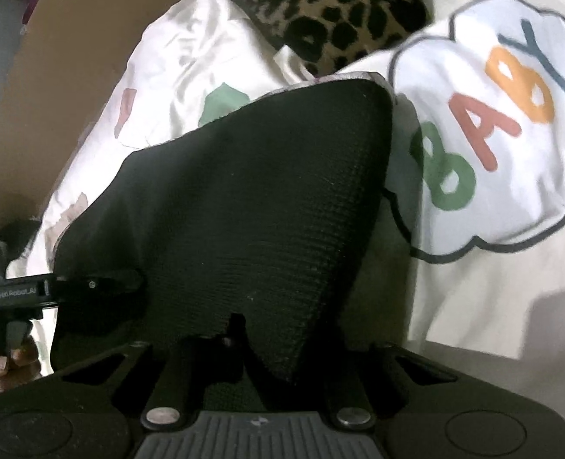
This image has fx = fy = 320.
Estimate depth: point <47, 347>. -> 421 millimeters
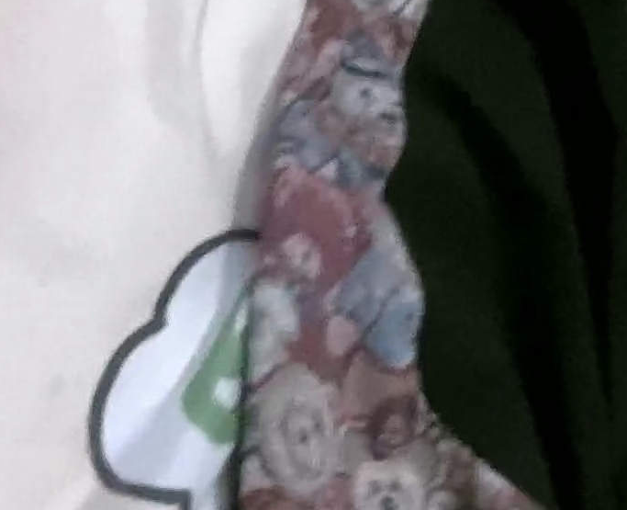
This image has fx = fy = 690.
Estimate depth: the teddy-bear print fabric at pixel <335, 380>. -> 194 millimeters
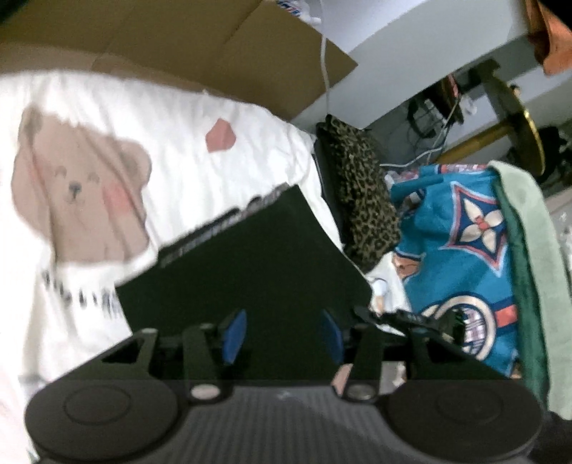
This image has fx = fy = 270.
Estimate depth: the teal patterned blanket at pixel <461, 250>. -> 495 millimeters
